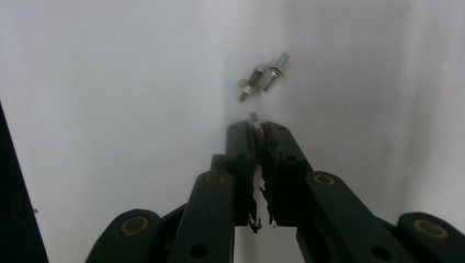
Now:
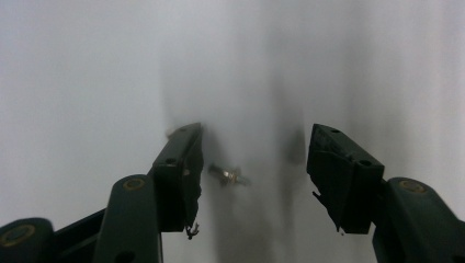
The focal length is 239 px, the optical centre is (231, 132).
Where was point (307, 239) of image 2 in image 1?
hidden
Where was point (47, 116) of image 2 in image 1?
[97, 41]
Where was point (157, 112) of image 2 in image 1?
[212, 45]
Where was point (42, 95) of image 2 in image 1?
[92, 17]
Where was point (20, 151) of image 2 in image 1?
[69, 77]
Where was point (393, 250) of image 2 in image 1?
on the gripper
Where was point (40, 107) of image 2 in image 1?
[90, 31]
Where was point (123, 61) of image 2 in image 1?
out of view
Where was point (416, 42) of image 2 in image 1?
out of view
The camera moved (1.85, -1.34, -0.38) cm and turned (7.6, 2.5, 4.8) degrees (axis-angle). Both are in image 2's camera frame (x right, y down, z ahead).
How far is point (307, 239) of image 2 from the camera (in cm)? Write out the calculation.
Same point in image 1: hidden, so can't triangulate
Depth ≈ 12.0 cm
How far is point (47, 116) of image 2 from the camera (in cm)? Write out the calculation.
Same point in image 1: (97, 41)
Lens distortion: small
Corrected for the turn = (97, 41) rotated by (-7.6, -2.5, -4.8) degrees = (83, 85)
Disparity in x = 83 - 47 = 36 px
Pixels from centre = 83 - 231 = -148 px
Depth = (focal length * move right - pixels from centre * move ahead) / disparity = (239 * 1.85 - (-148) * (-0.38)) / 36 = (442.15 - 56.24) / 36 = 385.91 / 36 = 10.7 cm
